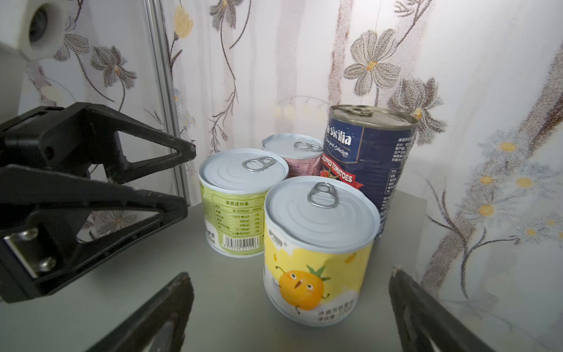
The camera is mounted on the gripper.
**As seen in the photo, which lies farther from the camera: point <234, 34> or the yellow can near <316, 250>?**
point <234, 34>

**Which has the larger distance to the camera, point <120, 106> or point <73, 163>?**
point <120, 106>

**I need the actual distance from the yellow can near <316, 250> to point <120, 106>, not the on-screen one. A rough figure will do.**
approximately 28 inches

**How far does point <231, 268> lie from the point of view of this shot? A rough figure will do.**
approximately 7 inches

**What's the distance to point <485, 184> from the camera position? A rough figure will do.**
approximately 12 inches

**Depth reading at point <291, 343>? A rough figure will do.**
approximately 5 inches

**At what distance from the camera does point <65, 267> appear? A rough figure will do.**
approximately 5 inches

